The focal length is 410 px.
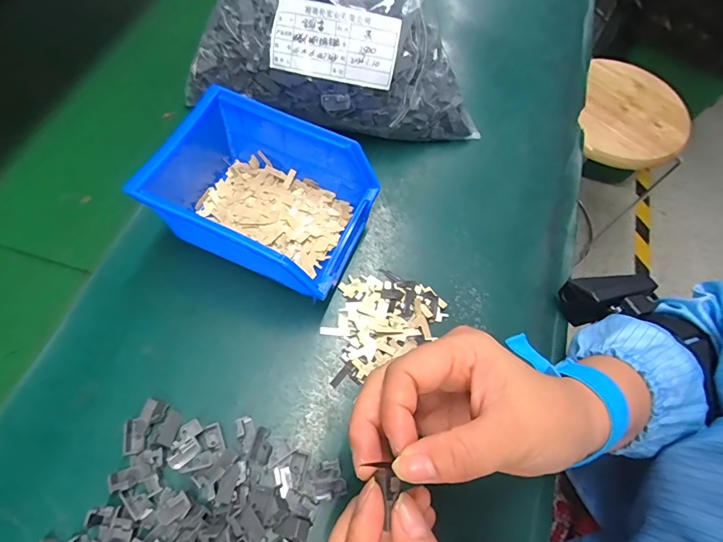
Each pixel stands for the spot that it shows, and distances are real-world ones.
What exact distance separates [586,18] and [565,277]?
1.181 feet

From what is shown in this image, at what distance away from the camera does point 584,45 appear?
0.483 m

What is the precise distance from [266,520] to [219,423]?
65 mm

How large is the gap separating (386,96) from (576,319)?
237mm

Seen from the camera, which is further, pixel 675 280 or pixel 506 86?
pixel 675 280

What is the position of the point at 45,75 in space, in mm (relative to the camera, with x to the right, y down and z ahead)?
(-431, -267, 560)

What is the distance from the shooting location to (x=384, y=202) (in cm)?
36.4

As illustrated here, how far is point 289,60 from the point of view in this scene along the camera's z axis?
0.329 m

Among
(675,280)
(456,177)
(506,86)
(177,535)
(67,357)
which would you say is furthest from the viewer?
(675,280)

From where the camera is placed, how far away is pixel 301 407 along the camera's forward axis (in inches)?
11.19

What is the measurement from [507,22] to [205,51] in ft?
1.107

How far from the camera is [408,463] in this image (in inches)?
6.59

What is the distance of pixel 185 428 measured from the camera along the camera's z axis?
267mm

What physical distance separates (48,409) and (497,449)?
275 mm

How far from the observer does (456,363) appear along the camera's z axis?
18.9cm

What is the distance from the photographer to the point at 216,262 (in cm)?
31.2

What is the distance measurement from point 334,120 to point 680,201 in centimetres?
136.7

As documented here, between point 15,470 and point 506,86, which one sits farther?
point 506,86

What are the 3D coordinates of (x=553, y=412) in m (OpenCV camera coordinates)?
(0.085, 0.063, 0.185)

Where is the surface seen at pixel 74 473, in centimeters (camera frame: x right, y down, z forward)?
(-17.7, 12.5, 25.2)

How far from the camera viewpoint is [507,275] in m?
0.348

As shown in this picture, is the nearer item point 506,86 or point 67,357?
point 67,357

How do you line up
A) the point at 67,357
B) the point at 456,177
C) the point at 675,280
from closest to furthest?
the point at 67,357 < the point at 456,177 < the point at 675,280
